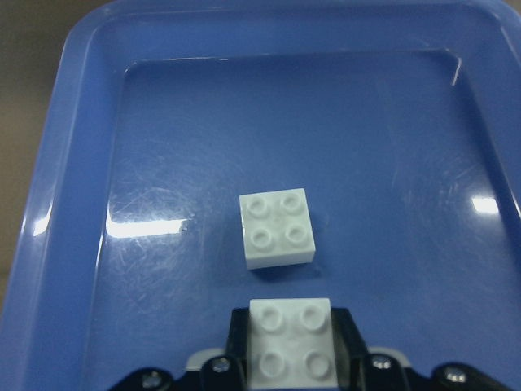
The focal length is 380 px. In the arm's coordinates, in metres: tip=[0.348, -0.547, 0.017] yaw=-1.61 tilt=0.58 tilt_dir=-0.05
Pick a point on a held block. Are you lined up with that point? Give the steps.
Held block: at (292, 343)
Where the gripper would land: (290, 334)
Offset right in the image ≈ -0.001 m
Offset up in the image ≈ -0.005 m
Image right, in the arm's axes = (cos(yaw), sin(yaw)) = (cos(-1.61), sin(-1.61)) = (-0.039, -0.999)
Image up, in the arm's axes = (-sin(yaw), cos(yaw)) = (0.999, -0.039)
Move = offset right × image right + offset up × image up = -0.001 × (-0.039, -0.999) + (-0.005) × (0.999, -0.039) = (-0.005, 0.001) m
Goal = tip + move = (0.348, -0.547) + (-0.005, 0.001) = (0.343, -0.546) m
Distance to move = √((-0.005)² + 0.001²) = 0.005 m
Lined up (within 0.02 m)? 0.005 < 0.02, so yes
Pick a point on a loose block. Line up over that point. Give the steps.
Loose block: at (277, 229)
Where the gripper would land: (290, 334)
Offset right in the image ≈ -0.005 m
Offset up in the image ≈ 0.044 m
Image right, in the arm's axes = (cos(yaw), sin(yaw)) = (cos(-1.61), sin(-1.61)) = (-0.039, -0.999)
Image up, in the arm's axes = (-sin(yaw), cos(yaw)) = (0.999, -0.039)
Move = offset right × image right + offset up × image up = -0.005 × (-0.039, -0.999) + 0.044 × (0.999, -0.039) = (0.044, 0.003) m
Goal = tip + move = (0.348, -0.547) + (0.044, 0.003) = (0.392, -0.544) m
Distance to move = √(0.044² + 0.003²) = 0.044 m
Lined up to begin with (within 0.02 m)? 0.044 ≥ 0.02, so no
